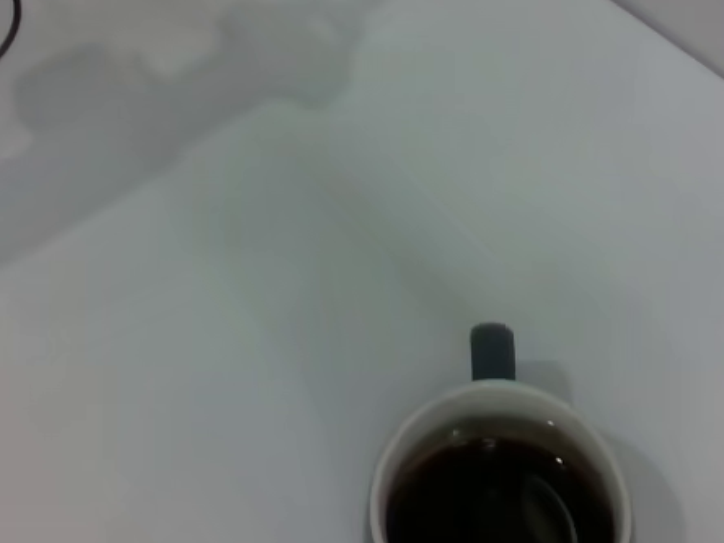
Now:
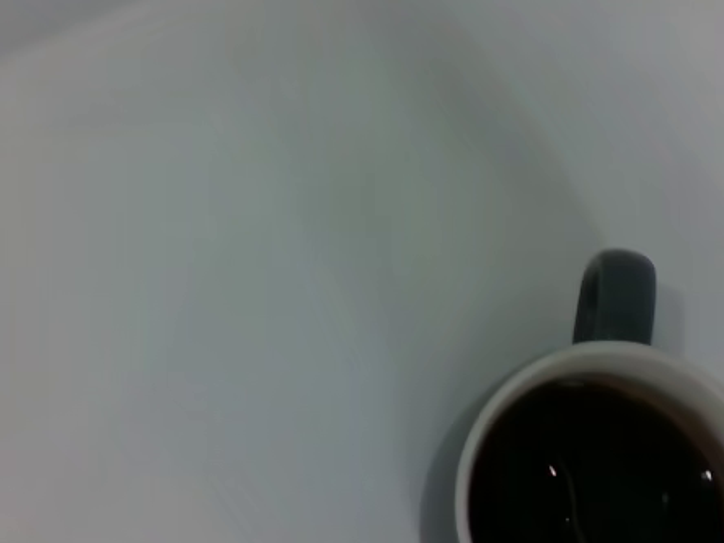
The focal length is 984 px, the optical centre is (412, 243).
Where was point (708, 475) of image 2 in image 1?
[578, 480]
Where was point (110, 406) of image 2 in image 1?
[104, 535]
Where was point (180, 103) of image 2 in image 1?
[140, 285]
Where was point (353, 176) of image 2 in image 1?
[285, 317]
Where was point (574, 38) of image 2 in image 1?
[448, 184]
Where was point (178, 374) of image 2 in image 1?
[158, 498]
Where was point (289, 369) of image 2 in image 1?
[250, 479]
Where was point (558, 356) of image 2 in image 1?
[439, 401]
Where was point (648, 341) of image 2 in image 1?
[512, 383]
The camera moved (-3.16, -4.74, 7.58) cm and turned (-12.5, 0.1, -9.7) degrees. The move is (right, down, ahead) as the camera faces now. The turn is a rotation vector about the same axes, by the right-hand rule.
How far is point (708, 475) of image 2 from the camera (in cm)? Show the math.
In image 1: (578, 480)
Lens distortion: small
With the camera's turn undone = (578, 480) rotated by (12.5, -0.1, 9.7) degrees = (548, 285)
Disparity in y = 285 - 475 = -190 px
Pixels from centre = 285 - 243 = 42 px
Depth = (focal length * move down - pixels from centre * move ahead) / disparity = (984 * (-4.74) - 42 * 7.58) / (-190) = (-4664.16 - 318.36) / (-190) = -4982.52 / (-190) = 26.2 cm
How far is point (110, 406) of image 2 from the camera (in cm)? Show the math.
In image 1: (104, 535)
Lens distortion: small
With the camera's turn undone = (104, 535) rotated by (12.5, -0.1, 9.7) degrees = (87, 260)
Disparity in y = 260 - 406 = -146 px
Pixels from centre = 260 - 243 = 17 px
Depth = (focal length * move down - pixels from centre * move ahead) / disparity = (984 * (-4.74) - 17 * 7.58) / (-146) = (-4664.16 - 128.86) / (-146) = -4793.02 / (-146) = 32.8 cm
